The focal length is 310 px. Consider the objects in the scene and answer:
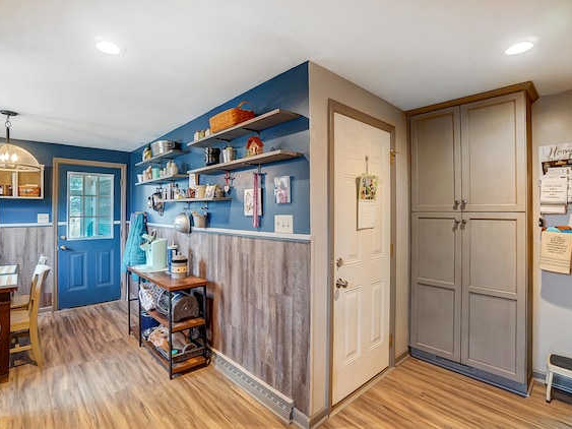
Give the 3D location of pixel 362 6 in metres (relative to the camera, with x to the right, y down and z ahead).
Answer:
(0.35, -0.97, 1.46)

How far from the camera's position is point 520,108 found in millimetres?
2380

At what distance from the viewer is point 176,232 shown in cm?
346

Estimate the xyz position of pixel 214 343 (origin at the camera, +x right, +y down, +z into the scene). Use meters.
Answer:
(-0.65, 1.16, 2.76)

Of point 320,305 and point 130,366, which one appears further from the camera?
point 130,366

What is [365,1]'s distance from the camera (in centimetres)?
143

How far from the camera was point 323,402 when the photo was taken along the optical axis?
6.80 ft

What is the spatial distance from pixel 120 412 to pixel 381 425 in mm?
1769

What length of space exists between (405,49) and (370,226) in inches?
48.9

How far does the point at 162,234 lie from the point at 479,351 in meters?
3.49

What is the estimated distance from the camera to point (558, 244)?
240 centimetres

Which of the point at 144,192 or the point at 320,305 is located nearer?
the point at 320,305

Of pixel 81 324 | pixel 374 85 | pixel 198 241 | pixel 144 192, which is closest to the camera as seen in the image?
pixel 374 85

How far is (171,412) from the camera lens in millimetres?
2099

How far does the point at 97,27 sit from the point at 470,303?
3.24m

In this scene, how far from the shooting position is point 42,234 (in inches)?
162

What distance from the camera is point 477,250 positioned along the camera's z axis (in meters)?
2.61

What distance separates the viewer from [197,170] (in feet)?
8.87

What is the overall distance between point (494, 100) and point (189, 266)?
308cm

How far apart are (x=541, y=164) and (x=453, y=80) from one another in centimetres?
102

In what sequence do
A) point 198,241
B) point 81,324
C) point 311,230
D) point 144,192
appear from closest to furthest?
point 311,230
point 198,241
point 81,324
point 144,192

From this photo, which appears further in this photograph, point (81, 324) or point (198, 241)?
point (81, 324)

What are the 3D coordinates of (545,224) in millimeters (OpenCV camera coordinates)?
(2042, 76, 2524)
